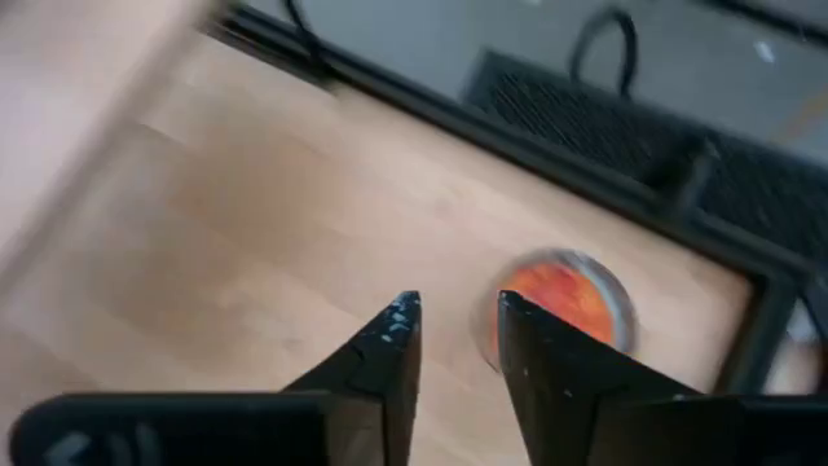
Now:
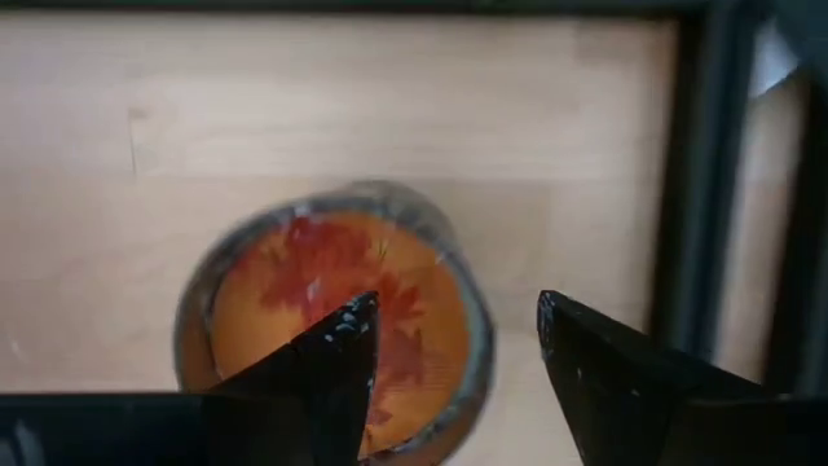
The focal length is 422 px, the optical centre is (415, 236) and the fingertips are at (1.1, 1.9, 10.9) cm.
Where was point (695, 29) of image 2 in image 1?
[760, 289]
